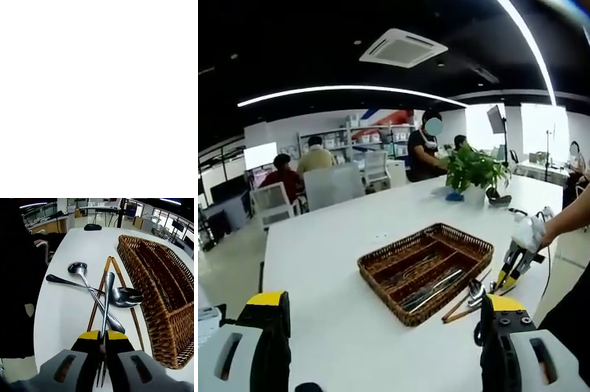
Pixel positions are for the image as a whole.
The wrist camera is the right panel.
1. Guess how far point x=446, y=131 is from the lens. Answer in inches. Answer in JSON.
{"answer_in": 235.2}
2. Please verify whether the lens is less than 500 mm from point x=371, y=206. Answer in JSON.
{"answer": false}
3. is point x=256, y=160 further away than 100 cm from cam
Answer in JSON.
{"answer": true}
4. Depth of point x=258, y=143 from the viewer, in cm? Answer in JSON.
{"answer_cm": 376.2}
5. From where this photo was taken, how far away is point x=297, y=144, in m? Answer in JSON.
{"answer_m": 4.477}
